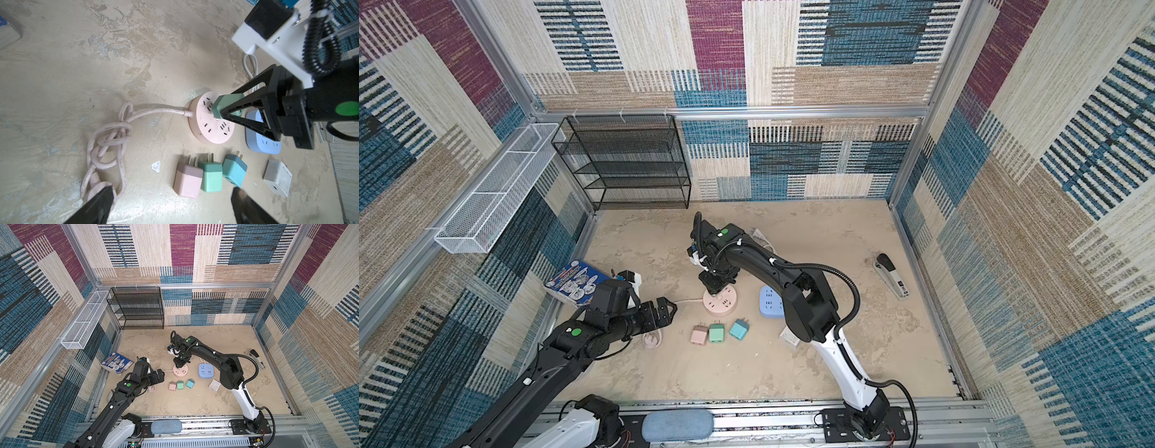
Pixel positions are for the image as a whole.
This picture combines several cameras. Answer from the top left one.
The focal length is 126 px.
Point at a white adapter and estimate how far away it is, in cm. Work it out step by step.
Pixel: (278, 177)
Opposite edges: (274, 192), (282, 162)
Apparent size = sqrt((282 - 274)^2 + (192 - 162)^2) = 31 px
Real size ≈ 7.5 cm
Distance from the camera = focal length * real size / apparent size = 126 * 7.5 / 31 = 30.5 cm
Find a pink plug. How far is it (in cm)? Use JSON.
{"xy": [187, 180], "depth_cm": 20.6}
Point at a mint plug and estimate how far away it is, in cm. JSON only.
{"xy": [211, 178], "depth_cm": 22.6}
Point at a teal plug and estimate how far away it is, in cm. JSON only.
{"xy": [233, 170], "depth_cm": 25.1}
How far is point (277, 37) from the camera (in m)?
0.120
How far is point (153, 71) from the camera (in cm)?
24.6
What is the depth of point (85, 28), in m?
0.211
